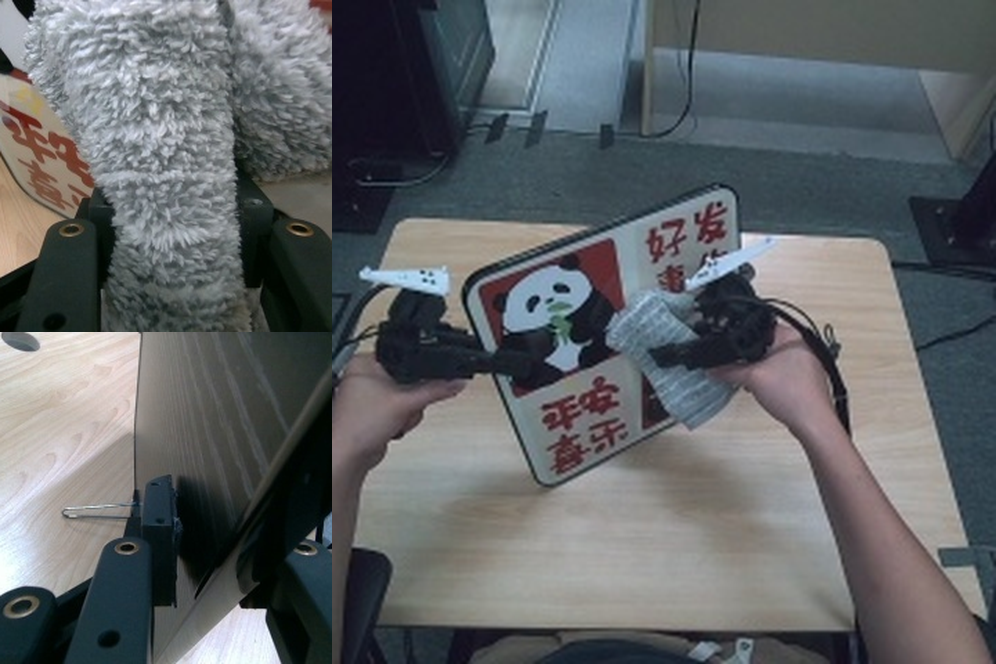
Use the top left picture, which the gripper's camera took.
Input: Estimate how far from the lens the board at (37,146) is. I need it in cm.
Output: Depth: 20.2 centimeters.
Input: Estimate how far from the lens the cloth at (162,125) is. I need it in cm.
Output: Depth: 6.8 centimeters.
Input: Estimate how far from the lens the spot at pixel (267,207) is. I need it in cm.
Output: Depth: 7.8 centimeters.
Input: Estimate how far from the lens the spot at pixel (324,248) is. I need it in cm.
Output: Depth: 6.7 centimeters.
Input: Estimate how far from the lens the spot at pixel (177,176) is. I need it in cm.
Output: Depth: 6.9 centimeters.
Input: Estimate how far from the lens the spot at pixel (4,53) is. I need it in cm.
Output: Depth: 14.7 centimeters.
